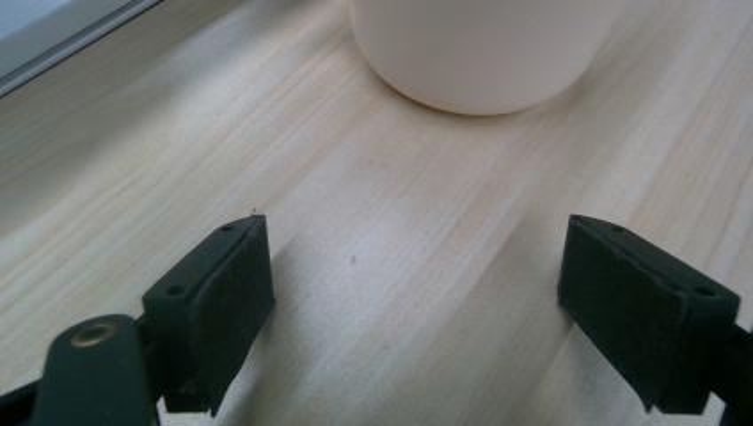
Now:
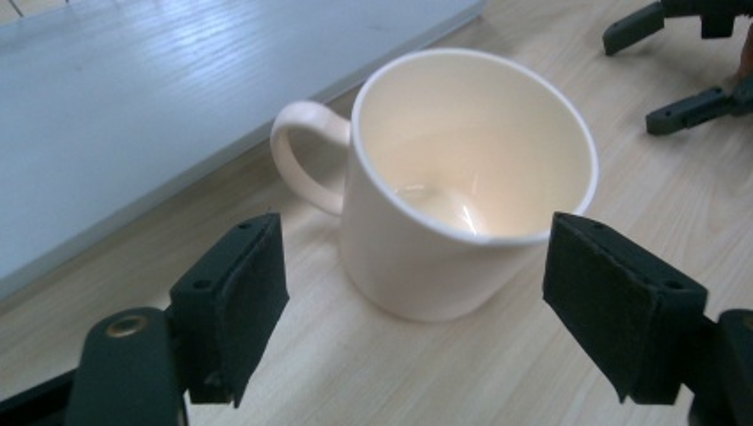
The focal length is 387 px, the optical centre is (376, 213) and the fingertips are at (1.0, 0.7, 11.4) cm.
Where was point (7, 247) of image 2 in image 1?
out of view
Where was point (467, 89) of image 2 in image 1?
out of view
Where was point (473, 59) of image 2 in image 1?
out of view
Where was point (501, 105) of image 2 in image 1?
out of view
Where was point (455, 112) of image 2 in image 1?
out of view
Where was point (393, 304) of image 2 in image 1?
[445, 101]
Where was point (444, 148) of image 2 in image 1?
out of view
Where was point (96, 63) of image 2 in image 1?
out of view
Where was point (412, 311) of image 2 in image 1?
[476, 105]
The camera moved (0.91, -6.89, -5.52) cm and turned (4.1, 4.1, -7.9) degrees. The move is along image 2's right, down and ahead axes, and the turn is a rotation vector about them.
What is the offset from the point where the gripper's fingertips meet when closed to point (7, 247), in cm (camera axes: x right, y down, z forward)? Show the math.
Same point in image 1: out of view, so can't triangulate
Depth by eye ~ 17.1 cm
Right of the camera ~ -16.5 cm
Down from the camera ~ 1.5 cm
Offset = (right, down, depth) - fingertips = (-16.5, 1.5, 17.1) - (1.0, 0.7, 11.4) = (-17.5, 0.8, 5.7) cm
Between the fingers? no
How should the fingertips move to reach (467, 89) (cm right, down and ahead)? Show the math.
Same point in image 1: out of view, so can't triangulate
Depth by eye ~ 16.8 cm
Right of the camera = (x - centre x) * depth / focal length = (467 - 376) * 16.8 / 387 = 4.0 cm
Down from the camera = (y - centre y) * depth / focal length = (89 - 213) * 16.8 / 387 = -5.4 cm
Offset = (right, down, depth) - fingertips = (4.0, -5.4, 16.8) - (1.0, 0.7, 11.4) = (3.0, -6.1, 5.4) cm
Between the fingers? no
